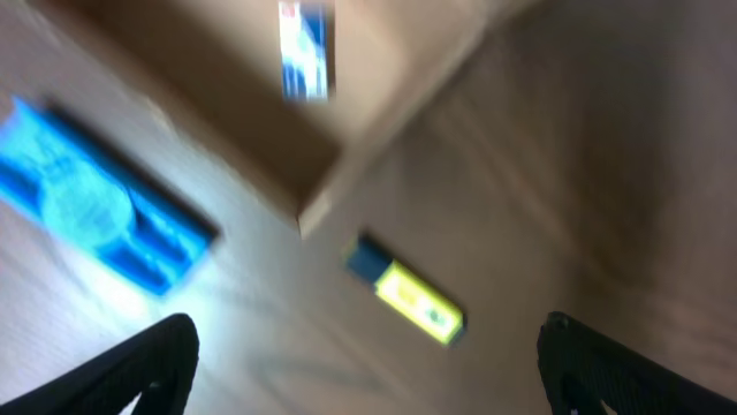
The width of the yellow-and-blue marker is 3.6 centimetres.
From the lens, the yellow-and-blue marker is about 29.4 centimetres away.
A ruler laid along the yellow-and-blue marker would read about 11.3 centimetres.
